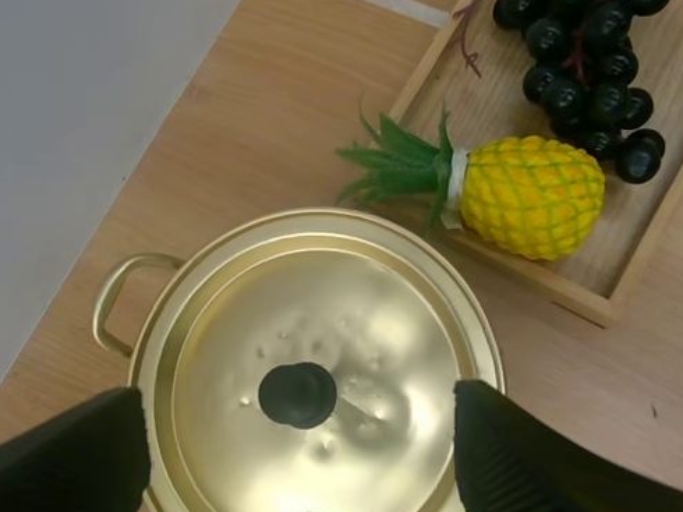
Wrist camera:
[request] Shove the black knob toward the pineapple: does it go right or left in this picture?
[reply] Right
[request] Does moving the pineapple a short way to the right in the image take it farther from the black knob?
[reply] Yes
